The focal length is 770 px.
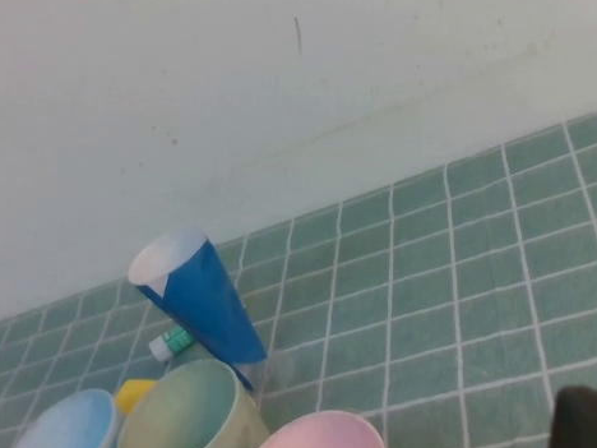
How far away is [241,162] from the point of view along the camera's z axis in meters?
0.69

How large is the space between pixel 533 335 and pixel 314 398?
14.9 centimetres

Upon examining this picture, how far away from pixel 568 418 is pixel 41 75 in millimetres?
636

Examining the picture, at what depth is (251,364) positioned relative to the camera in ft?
1.78

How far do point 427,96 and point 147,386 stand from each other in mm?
319

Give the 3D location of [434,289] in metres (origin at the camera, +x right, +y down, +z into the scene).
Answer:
(0.097, 0.046, 0.549)

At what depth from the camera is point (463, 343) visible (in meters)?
0.49

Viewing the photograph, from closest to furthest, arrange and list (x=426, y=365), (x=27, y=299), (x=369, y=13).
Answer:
1. (x=426, y=365)
2. (x=369, y=13)
3. (x=27, y=299)

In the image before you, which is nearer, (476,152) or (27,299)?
(476,152)

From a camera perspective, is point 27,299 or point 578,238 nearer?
point 578,238

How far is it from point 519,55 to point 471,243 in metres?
0.16

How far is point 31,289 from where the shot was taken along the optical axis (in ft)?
2.70

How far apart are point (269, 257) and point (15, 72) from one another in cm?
27.1

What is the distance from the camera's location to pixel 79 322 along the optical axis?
764 mm

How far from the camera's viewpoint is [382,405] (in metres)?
0.49

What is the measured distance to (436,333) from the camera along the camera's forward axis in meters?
0.51

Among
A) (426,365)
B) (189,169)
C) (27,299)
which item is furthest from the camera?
(27,299)

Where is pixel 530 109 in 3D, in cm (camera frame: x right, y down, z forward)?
(18.9, -9.4, 63.3)

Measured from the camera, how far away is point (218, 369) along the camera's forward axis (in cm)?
45.0

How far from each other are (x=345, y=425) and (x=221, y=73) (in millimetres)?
362

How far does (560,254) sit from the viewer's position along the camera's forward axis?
51.9cm

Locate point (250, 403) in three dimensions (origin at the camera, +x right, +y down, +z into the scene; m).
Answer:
(-0.027, 0.103, 0.440)
